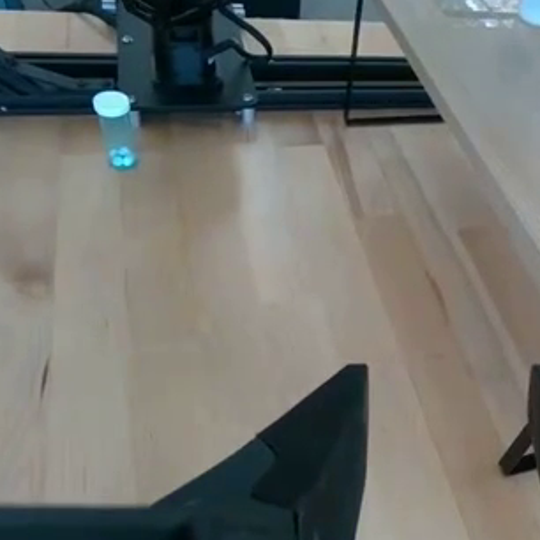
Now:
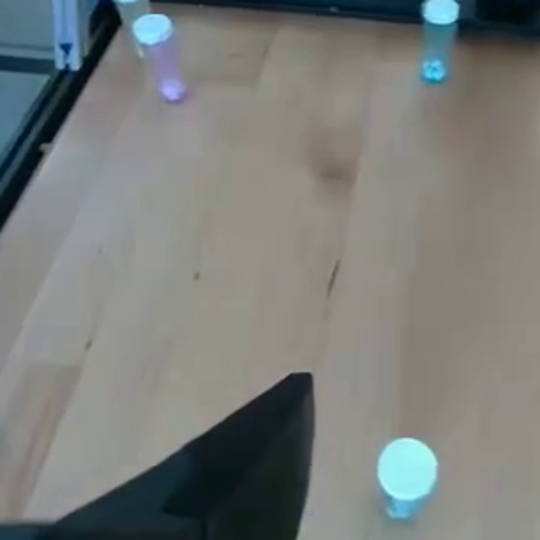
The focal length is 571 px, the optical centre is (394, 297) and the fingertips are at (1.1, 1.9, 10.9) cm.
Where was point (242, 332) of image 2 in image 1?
out of view
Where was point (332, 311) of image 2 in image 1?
[47, 411]
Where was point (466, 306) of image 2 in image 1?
[190, 371]
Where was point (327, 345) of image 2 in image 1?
[48, 444]
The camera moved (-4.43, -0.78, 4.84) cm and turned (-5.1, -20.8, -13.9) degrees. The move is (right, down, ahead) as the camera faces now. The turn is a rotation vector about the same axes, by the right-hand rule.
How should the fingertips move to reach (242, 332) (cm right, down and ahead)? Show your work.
Same point in image 1: out of view, so can't triangulate
Depth: about 35.4 cm
Right of the camera = (x - centre x) * depth / focal length = (242 - 394) * 35.4 / 571 = -9.4 cm
Down from the camera = (y - centre y) * depth / focal length = (332 - 297) * 35.4 / 571 = 2.2 cm
Offset = (right, down, depth) - fingertips = (-9.4, 2.2, 35.4) - (1.1, 1.9, 10.9) = (-10.5, 0.3, 24.5) cm
Between the fingers? no
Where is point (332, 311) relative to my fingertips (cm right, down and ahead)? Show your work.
Same point in image 1: (47, 411)
Lens distortion: too large to triangulate
Depth: about 36.4 cm
Right of the camera = (x - centre x) * depth / focal length = (332 - 394) * 36.4 / 571 = -4.0 cm
Down from the camera = (y - centre y) * depth / focal length = (311 - 297) * 36.4 / 571 = 0.9 cm
Offset = (right, down, depth) - fingertips = (-4.0, 0.9, 36.4) - (1.1, 1.9, 10.9) = (-5.1, -1.0, 25.5) cm
Between the fingers? no
